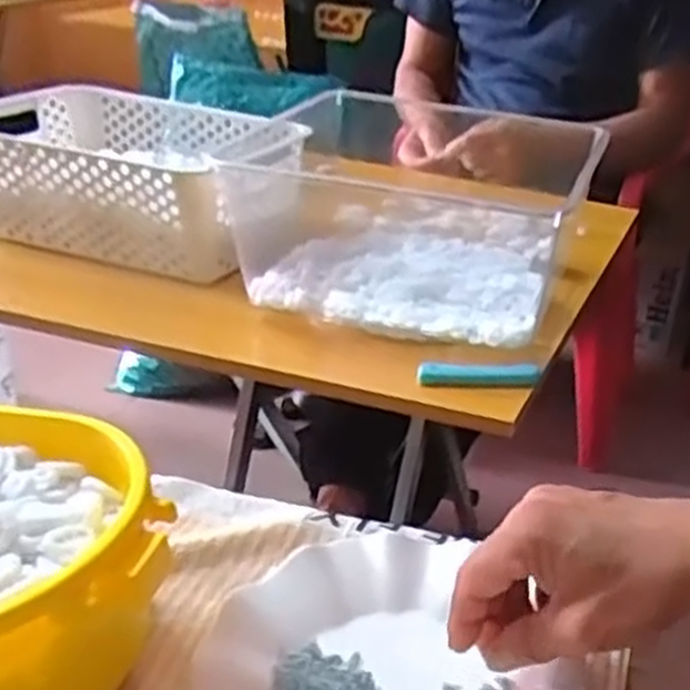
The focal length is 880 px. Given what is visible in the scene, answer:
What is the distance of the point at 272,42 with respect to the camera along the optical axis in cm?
212.7

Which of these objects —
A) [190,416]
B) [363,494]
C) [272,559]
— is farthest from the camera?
[190,416]

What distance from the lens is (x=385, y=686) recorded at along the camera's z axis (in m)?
0.426

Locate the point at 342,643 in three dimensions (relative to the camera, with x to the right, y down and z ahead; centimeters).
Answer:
(-0.1, 15.6, 45.2)

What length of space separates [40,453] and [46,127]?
0.663m

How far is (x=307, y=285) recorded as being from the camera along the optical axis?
2.748 feet

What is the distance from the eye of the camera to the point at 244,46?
5.840ft

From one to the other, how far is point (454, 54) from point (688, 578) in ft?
4.081

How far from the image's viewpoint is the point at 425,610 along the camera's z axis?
18.67 inches

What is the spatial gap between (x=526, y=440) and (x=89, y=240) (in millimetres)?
775

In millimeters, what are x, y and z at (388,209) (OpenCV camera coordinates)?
(56, -152, 1054)

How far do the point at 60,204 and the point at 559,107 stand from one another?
2.587 ft

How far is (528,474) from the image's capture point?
1389 mm

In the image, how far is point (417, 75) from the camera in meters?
1.534

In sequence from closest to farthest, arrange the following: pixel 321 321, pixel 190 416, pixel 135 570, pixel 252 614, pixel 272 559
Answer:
pixel 135 570
pixel 252 614
pixel 272 559
pixel 321 321
pixel 190 416

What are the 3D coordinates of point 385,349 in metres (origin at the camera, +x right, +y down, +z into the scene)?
(0.038, 0.007, 0.778)

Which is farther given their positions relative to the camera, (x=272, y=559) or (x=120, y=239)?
(x=120, y=239)

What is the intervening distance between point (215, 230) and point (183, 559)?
405mm

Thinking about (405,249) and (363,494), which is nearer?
(405,249)

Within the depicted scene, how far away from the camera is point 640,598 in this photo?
0.355 m

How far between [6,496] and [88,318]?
40.7 cm

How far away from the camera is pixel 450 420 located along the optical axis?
2.299 ft

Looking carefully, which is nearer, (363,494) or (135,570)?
(135,570)
